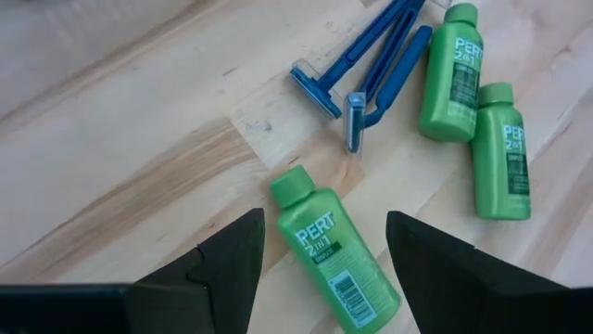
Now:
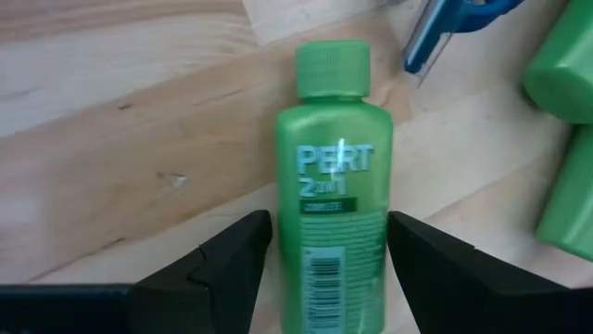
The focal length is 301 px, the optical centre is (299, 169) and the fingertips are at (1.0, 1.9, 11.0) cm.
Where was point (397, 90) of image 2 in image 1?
[351, 163]
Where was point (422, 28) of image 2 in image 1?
[347, 127]
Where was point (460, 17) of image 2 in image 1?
[363, 121]
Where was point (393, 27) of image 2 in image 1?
[335, 131]
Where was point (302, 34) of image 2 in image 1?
[289, 155]
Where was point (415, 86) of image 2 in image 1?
[359, 158]
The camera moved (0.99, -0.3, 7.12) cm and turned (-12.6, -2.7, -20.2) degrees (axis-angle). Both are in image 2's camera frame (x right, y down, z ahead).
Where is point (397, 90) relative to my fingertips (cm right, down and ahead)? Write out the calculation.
In image 1: (351, 163)
Lens distortion: small
With the camera's turn undone = (351, 163) rotated by (12.6, 2.7, 20.2) degrees = (377, 118)
Parallax in y = 118 - 90 = 28 px
Pixels from centre = 118 - 169 = -51 px
Depth = (focal length * move down - pixels from centre * move ahead) / parallax = (301 * (-0.3) - (-51) * 7.12) / 28 = (-90.3 - (-363.12)) / 28 = 272.82 / 28 = 9.7 cm
Right of the camera = (x - centre x) * depth / focal length = (397 - 299) * 9.7 / 301 = 3.2 cm
Down from the camera = (y - centre y) * depth / focal length = (90 - 169) * 9.7 / 301 = -2.5 cm
From the fingertips = (right, down, depth) - fingertips = (3.2, -2.5, 9.7) - (1.0, 1.9, 11.0) = (2.2, -4.4, -1.3) cm
Would closing now pinch that exact spot? no
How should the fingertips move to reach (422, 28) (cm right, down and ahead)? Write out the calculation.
In image 1: (347, 127)
Lens distortion: small
With the camera's turn undone = (347, 127) rotated by (12.6, 2.7, 20.2) degrees = (389, 80)
Parallax in y = 80 - 28 = 52 px
Pixels from centre = 80 - 169 = -89 px
Depth = (focal length * move down - pixels from centre * move ahead) / parallax = (301 * (-0.3) - (-89) * 7.12) / 52 = (-90.3 - (-633.68)) / 52 = 543.38 / 52 = 10.4 cm
Right of the camera = (x - centre x) * depth / focal length = (422 - 299) * 10.4 / 301 = 4.2 cm
Down from the camera = (y - centre y) * depth / focal length = (28 - 169) * 10.4 / 301 = -4.9 cm
From the fingertips = (right, down, depth) - fingertips = (4.2, -4.9, 10.4) - (1.0, 1.9, 11.0) = (3.2, -6.8, -0.6) cm
Would closing now pinch that exact spot? no
